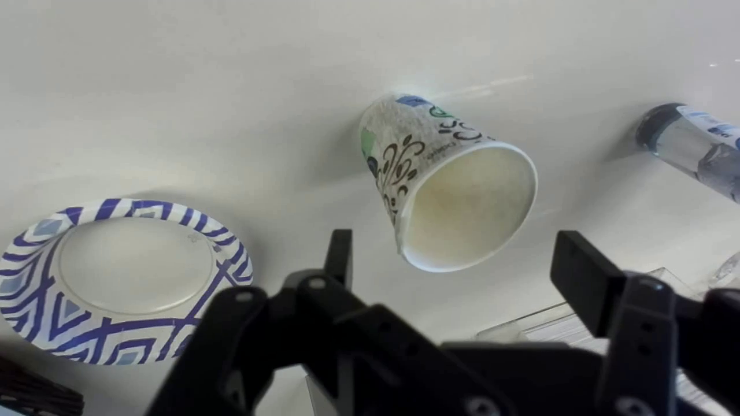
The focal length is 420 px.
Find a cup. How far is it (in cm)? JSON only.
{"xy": [422, 156], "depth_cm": 22.7}
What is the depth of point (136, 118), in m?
0.258
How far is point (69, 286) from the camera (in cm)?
30.3
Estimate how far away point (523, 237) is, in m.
0.459
